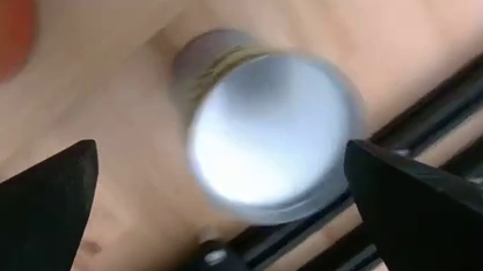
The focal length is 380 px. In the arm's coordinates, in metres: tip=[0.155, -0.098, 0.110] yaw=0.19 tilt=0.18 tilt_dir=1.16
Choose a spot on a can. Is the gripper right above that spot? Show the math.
Can: pixel (270, 139)
Spot straight below the gripper: (214, 126)
Offset right in the image ≈ 0.020 m
Offset up in the image ≈ -0.006 m
Image right, in the arm's axes = (cos(yaw), sin(yaw)) = (cos(0.19), sin(0.19)) = (0.982, 0.189)
Image up, in the arm's axes = (-sin(yaw), cos(yaw)) = (-0.189, 0.982)
Move = offset right × image right + offset up × image up = 0.020 × (0.982, 0.189) + (-0.006) × (-0.189, 0.982) = (0.021, -0.002) m
Target = tip + move = (0.155, -0.098) + (0.021, -0.002) = (0.176, -0.100) m
Length of the move = √(0.021² + (-0.002)²) = 0.021 m
Lined up (within 0.02 m)? 0.021 ≥ 0.02, so no
